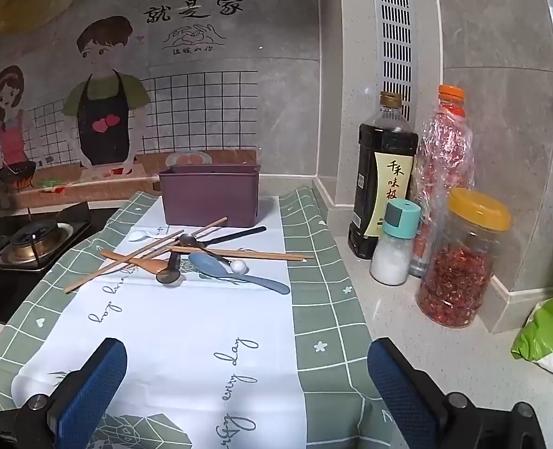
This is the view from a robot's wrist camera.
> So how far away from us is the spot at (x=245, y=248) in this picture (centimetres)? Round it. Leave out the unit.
47
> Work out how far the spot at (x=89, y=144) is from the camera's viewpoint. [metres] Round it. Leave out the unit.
0.63
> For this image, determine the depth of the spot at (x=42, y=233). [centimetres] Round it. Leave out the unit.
43
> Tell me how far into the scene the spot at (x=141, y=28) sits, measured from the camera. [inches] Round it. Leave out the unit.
20
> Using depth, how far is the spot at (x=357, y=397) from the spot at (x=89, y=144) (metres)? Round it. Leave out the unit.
0.80
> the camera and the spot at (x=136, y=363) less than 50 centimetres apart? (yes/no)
Yes
